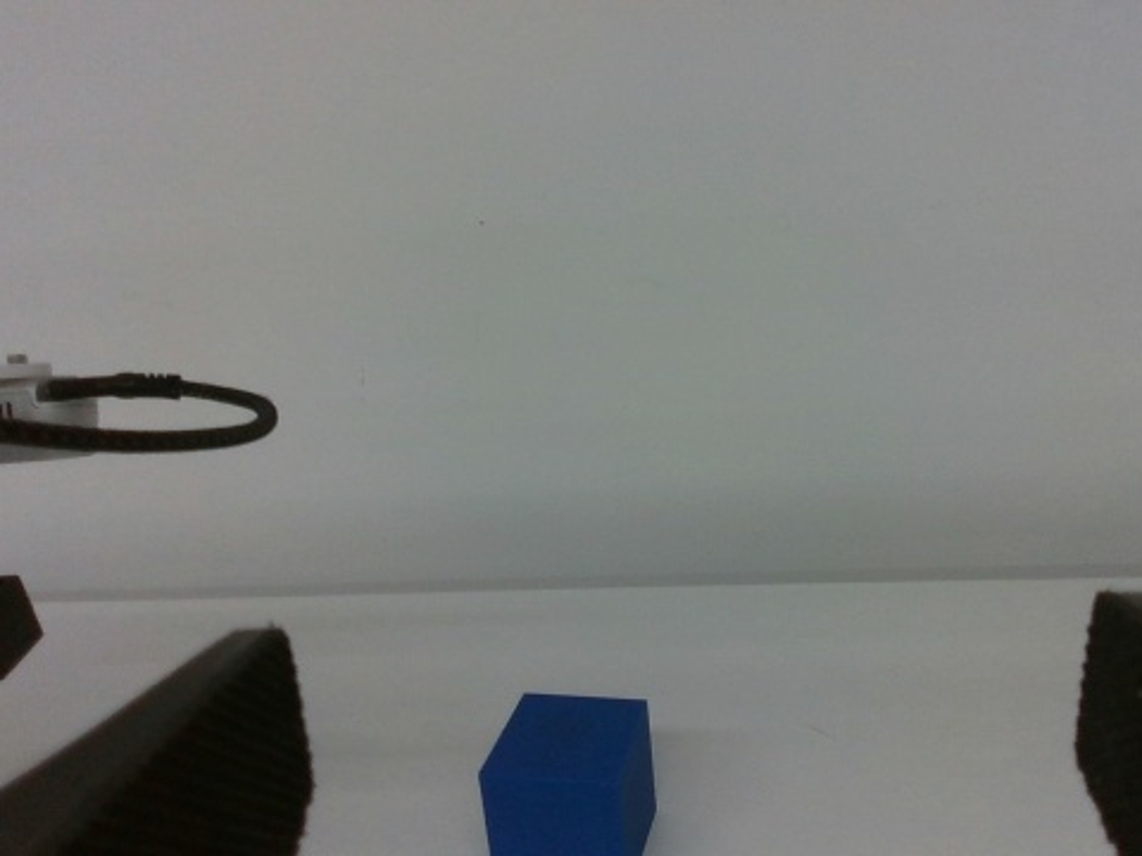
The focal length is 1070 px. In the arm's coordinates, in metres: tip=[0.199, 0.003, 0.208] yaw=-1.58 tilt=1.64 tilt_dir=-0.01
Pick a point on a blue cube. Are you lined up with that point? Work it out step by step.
Blue cube: pixel (569, 769)
Spot straight below the gripper: below the image
Error right in the image ≈ -0.043 m
Error up in the image ≈ 0.226 m
Image right, in the arm's axes = (cos(yaw), sin(yaw)) = (cos(-1.58), sin(-1.58)) = (-0.009, -1.000)
Image up, in the arm's axes = (-sin(yaw), cos(yaw)) = (1.000, -0.009)
Move = error right × image right + error up × image up = -0.043 × (-0.009, -1.000) + 0.226 × (1.000, -0.009) = (0.226, 0.041) m
Goal = tip + move = (0.199, 0.003) + (0.226, 0.041) = (0.425, 0.044) m
Length of the move = √(0.226² + 0.041²) = 0.230 m
Lined up (within 0.02 m)? 0.230 ≥ 0.02, so no
